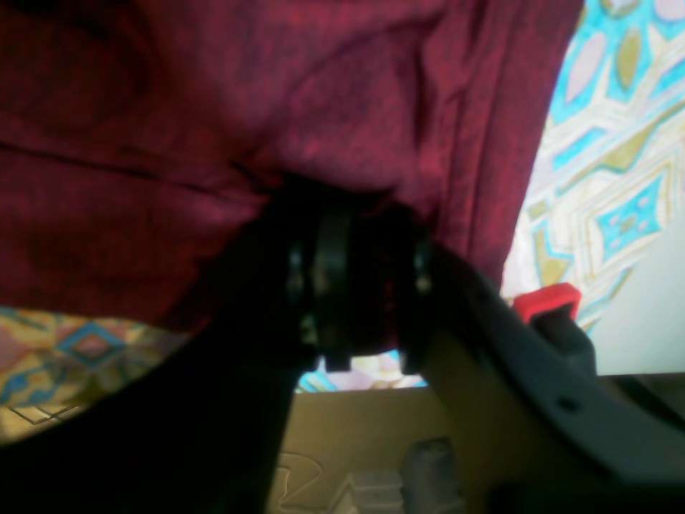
What's the camera's distance to the surface at x=472, y=155 (cm)? Round it.
10 centimeters.
What's the camera's distance to the surface at x=454, y=165 (cm)? Round it.
10 centimeters.
What's the camera's distance to the surface at x=119, y=29 (cm)? Round it.
7 centimeters.
